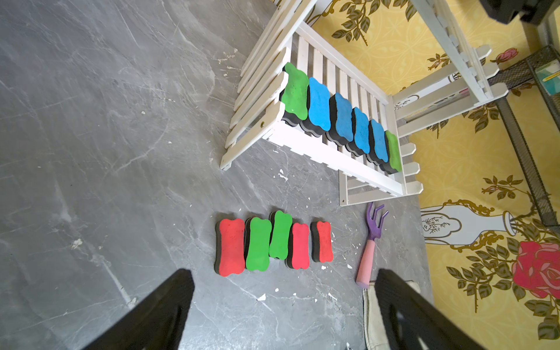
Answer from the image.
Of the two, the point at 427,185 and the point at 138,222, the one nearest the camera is the point at 138,222.
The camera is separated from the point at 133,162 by 10.0 inches.
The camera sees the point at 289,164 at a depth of 15.9 inches.
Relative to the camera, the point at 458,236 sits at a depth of 25.8 inches.
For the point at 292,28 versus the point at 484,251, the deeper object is the point at 484,251.
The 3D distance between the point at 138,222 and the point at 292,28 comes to 11.2 inches.
